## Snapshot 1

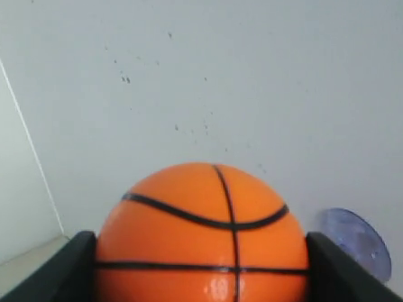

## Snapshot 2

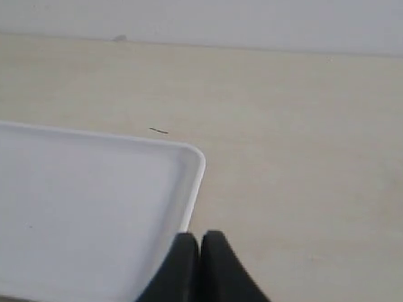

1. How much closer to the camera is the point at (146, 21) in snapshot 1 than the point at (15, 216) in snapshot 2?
62 mm
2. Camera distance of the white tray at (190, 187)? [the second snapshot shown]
about 406 mm
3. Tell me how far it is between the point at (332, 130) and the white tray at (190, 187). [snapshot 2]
about 182 mm
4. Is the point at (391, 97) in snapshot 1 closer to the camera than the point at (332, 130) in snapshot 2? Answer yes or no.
yes
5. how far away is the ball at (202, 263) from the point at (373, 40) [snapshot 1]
about 125 mm
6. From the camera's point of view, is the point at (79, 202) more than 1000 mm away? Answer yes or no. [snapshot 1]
no
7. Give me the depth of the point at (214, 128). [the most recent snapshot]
about 488 mm
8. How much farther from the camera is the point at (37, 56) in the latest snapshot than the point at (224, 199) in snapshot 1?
538 mm
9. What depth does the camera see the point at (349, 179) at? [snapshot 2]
about 418 mm
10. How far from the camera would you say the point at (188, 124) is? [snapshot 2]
about 495 mm
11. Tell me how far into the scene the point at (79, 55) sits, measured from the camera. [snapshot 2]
about 644 mm
